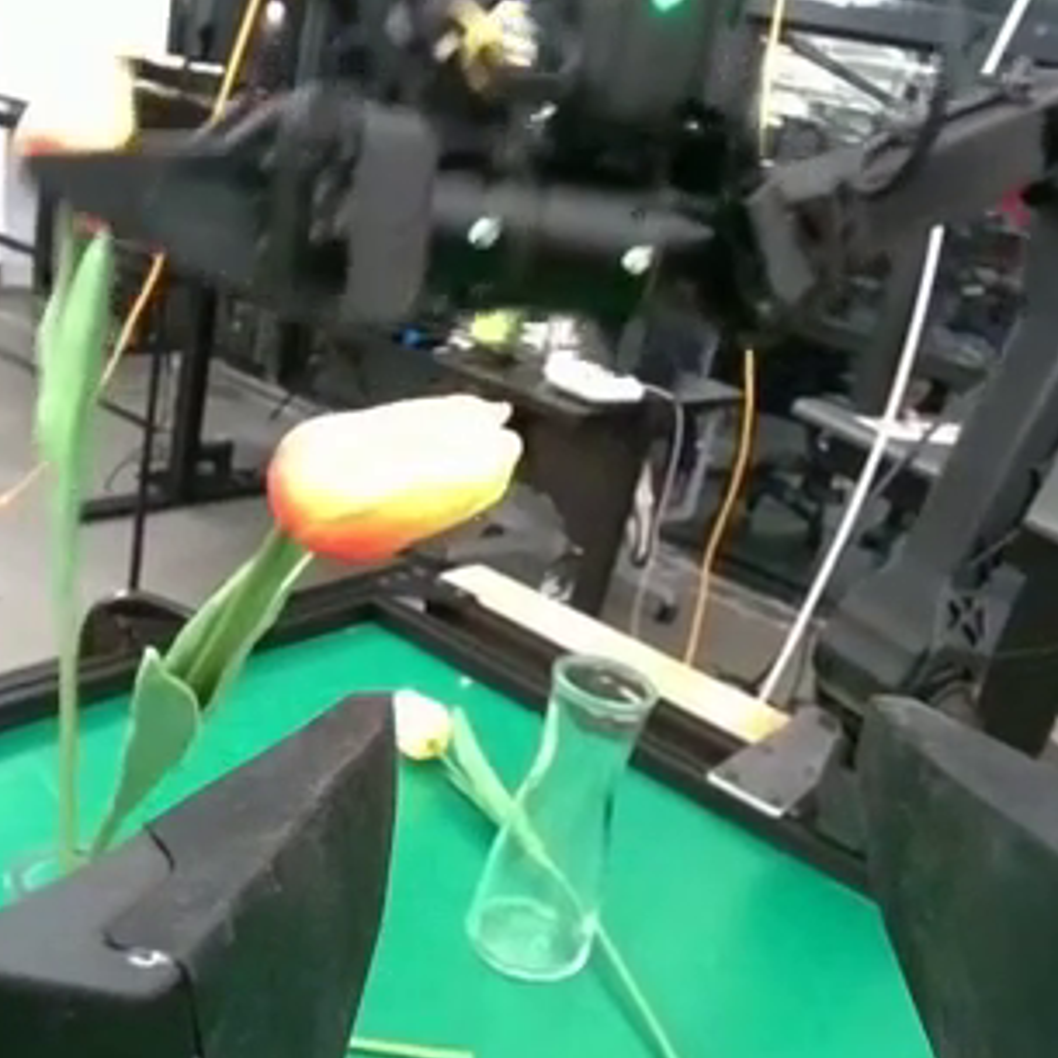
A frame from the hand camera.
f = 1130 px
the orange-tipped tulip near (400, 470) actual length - 48 mm.
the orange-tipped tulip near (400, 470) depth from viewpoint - 211 mm.
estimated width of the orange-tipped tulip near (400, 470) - 27 mm.
